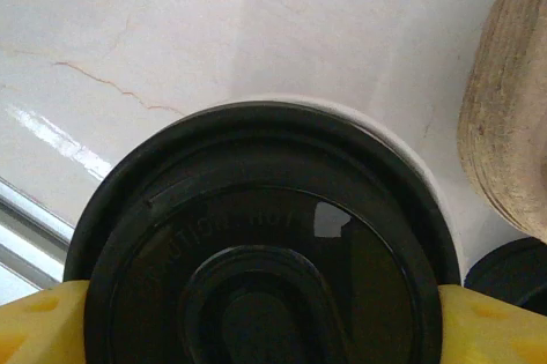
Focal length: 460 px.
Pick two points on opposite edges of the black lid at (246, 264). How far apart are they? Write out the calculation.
Actual span: about 8.2 cm
Edge pixels: (66, 264), (456, 264)
Apparent span = 456 - 66 = 390 px
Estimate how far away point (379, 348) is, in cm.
8.4
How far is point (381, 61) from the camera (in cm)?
20.6
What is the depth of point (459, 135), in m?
0.17
